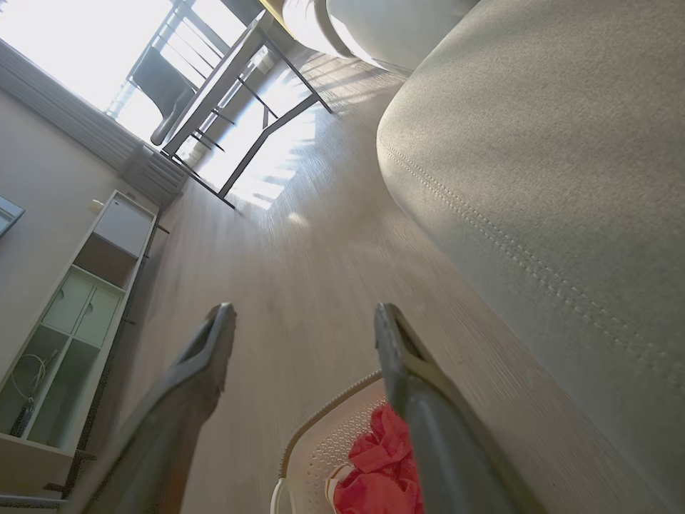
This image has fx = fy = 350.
- larger camera distance point (168,36) or point (547,308): point (168,36)
- larger camera distance point (671,151) or point (113,303): point (113,303)
- larger camera distance point (204,43) or point (359,424): point (204,43)
- depth reading for point (154,370) (metres): 1.47
- true distance point (671,151) to point (154,370) (metres): 1.72
